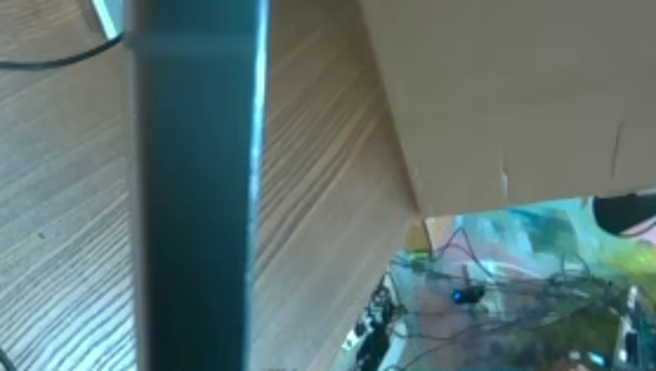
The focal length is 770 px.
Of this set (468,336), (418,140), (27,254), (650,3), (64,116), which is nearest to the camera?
(27,254)

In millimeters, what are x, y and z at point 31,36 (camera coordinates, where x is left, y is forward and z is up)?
(184, 464, 93)

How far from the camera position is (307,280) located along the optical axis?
73.4 cm

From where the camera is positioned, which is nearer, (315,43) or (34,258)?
(34,258)

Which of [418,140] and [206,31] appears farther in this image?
[418,140]

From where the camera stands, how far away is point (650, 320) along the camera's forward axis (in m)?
2.305

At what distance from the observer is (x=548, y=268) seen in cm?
247.9

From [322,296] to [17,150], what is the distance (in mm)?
382

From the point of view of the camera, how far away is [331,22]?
82.9cm

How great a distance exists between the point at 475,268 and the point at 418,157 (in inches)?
66.22

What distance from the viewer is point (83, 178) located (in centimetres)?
48.8

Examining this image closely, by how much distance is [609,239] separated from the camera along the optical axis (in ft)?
7.853

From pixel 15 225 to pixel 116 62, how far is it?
0.495 ft

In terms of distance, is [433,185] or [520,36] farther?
[433,185]

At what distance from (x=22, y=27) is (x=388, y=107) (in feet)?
1.770

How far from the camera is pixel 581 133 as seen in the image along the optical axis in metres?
0.871

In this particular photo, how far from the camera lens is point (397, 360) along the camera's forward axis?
259.9cm

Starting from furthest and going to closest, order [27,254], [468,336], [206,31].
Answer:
[468,336] > [27,254] > [206,31]

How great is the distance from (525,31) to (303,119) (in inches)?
9.93

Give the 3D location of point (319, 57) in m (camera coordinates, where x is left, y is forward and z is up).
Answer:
(0.012, 0.796, 0.126)

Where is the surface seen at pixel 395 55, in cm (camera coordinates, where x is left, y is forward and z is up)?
(-7.0, 90.4, 14.3)

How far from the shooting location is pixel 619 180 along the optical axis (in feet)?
2.899

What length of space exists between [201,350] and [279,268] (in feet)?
2.084
